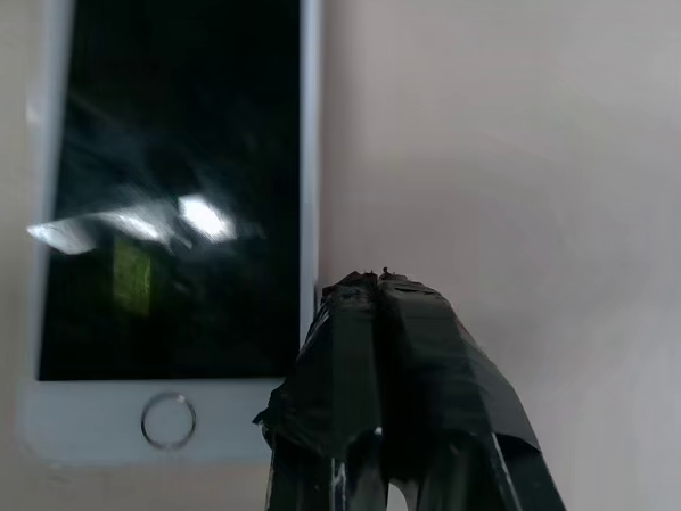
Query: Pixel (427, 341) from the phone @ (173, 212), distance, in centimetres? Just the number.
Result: 6.2
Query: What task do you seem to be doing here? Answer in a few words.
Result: Probably reaching for a phone
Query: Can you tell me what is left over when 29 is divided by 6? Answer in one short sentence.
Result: The remainder is 5.
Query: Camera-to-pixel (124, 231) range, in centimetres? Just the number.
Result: 9.6
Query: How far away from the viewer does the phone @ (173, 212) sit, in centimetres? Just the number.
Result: 9.7
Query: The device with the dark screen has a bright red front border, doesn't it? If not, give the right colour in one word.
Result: White
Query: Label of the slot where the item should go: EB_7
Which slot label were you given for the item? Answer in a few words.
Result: Slot EB_7
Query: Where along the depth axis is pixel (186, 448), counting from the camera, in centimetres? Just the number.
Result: 9.3
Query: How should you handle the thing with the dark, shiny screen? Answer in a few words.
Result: Grip its edges gently
